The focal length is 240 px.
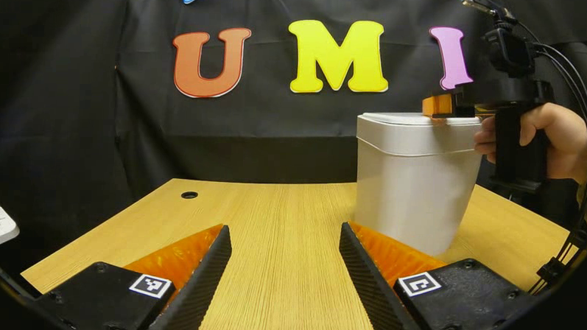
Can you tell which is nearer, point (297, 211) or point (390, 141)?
point (390, 141)

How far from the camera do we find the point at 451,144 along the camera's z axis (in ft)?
0.850

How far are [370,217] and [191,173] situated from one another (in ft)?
2.102

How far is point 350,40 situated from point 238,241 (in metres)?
0.749

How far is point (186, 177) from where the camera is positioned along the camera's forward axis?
788 mm

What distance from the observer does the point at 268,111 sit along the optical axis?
0.723m

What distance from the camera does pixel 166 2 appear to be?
592mm

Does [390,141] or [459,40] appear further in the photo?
[459,40]

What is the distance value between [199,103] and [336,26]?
56.3 centimetres

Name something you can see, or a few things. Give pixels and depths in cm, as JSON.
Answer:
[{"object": "white desktop bin", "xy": [412, 183], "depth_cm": 27.9}, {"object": "wooden table", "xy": [276, 302], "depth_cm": 28.2}]

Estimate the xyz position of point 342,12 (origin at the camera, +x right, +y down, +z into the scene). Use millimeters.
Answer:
(182, -602, 652)

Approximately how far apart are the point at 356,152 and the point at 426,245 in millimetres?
447

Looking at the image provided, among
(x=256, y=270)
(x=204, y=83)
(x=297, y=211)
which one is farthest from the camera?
(x=204, y=83)

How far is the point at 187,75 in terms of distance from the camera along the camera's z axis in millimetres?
682

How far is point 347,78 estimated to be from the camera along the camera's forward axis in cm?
70.9

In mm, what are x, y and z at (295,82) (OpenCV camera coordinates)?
(8, -297, 711)

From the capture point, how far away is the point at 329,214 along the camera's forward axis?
0.542 m

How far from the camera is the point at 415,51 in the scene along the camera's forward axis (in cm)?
67.5
